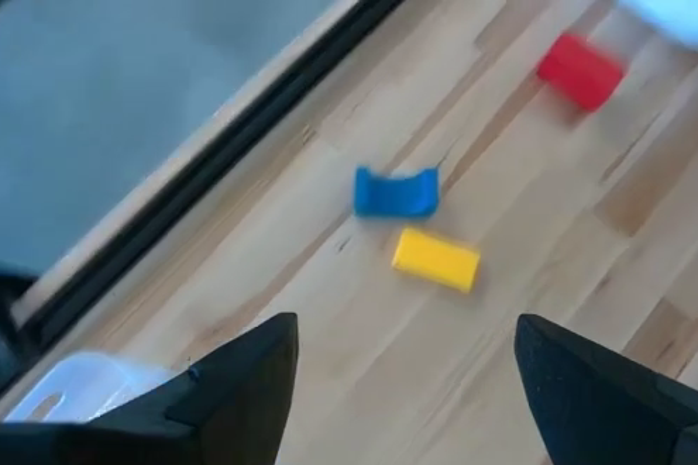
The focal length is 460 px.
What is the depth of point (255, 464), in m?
0.08
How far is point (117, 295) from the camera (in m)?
0.34
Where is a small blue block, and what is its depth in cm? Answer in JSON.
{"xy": [395, 190], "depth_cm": 35.3}
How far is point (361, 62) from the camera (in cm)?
38.7
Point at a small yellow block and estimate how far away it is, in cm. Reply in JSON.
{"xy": [435, 259], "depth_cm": 34.0}
